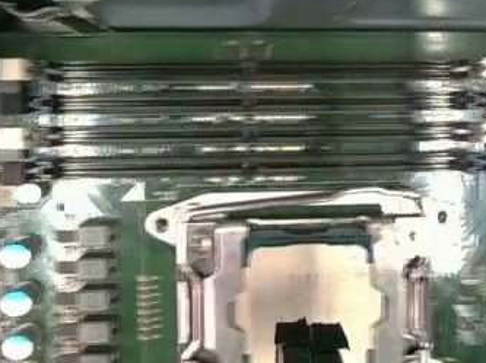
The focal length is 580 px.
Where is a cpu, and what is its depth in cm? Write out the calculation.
Location: (311, 277)
Edges: (233, 311), (382, 304)
Size in the image = sqrt((382 - 233)^2 + (311 - 304)^2) = 149 px
True size: about 4.9 cm
Distance from the camera = focal length * true size / size in the image = 580 * 4.9 / 149 = 19.1 cm
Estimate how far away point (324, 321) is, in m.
0.190
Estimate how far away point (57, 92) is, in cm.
18.4
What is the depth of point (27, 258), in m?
0.182
